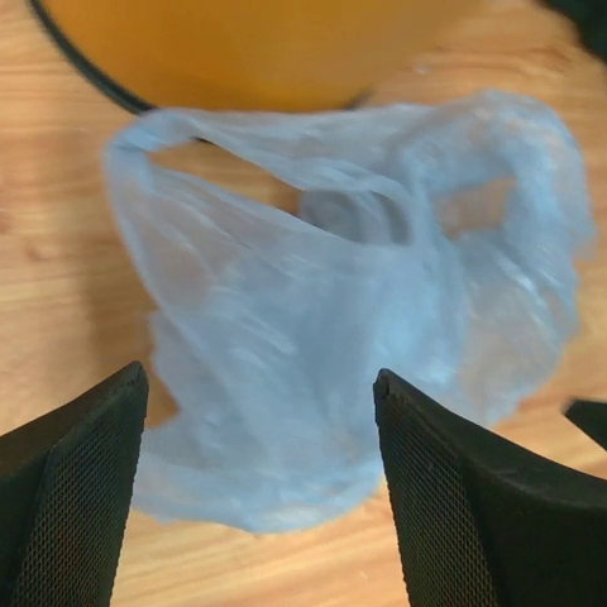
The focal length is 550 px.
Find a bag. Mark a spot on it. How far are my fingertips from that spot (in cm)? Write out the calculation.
Where the fingertips would meet: at (257, 377), depth ≈ 14.9 cm
Bag: at (386, 281), depth ≈ 22.8 cm
Forward = object depth - fingertip depth = 22.8 - 14.9 = 7.9 cm
Right of the fingertips ≈ 5.3 cm
Down from the fingertips ≈ -3.0 cm
Distance = √(forward² + right² + down²) = √(7.9² + 5.3² + (-3.0)²) = 10.0 cm
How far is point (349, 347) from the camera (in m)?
0.223
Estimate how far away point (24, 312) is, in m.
0.276
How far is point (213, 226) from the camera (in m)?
0.218
